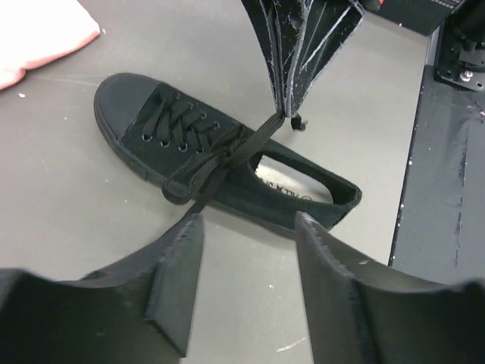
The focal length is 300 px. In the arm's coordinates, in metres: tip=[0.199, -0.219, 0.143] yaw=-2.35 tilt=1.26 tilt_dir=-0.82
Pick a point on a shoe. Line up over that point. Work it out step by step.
Shoe: at (177, 142)
Spot straight below the gripper: (235, 257)
Offset right in the picture ≈ -0.052 m
Offset up in the picture ≈ 0.087 m
Picture right, in the arm's axes = (cos(yaw), sin(yaw)) = (cos(-2.35), sin(-2.35)) = (-0.703, -0.711)
Picture up, in the arm's axes = (-sin(yaw), cos(yaw)) = (0.711, -0.703)
Move = offset right * picture right + offset up * picture up = -0.052 * (-0.703, -0.711) + 0.087 * (0.711, -0.703) = (0.098, -0.024) m
Target = tip + move = (0.199, -0.219) + (0.098, -0.024) = (0.297, -0.243) m
Length of the move = sqrt(0.098^2 + (-0.024)^2) = 0.101 m
Lined up before the move (within 0.02 m)? 0.101 >= 0.02, so no
